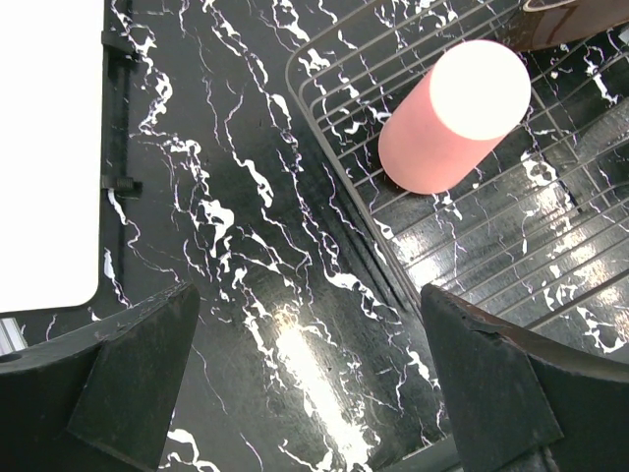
Query: Confirm or deny: the pink plastic cup at (473, 97) is wider than 3cm.
Result: yes
Query: I want to know how far the pink plastic cup at (473, 97) is from the camera. Reply in plain English.
Result: It's about 22.5cm away.
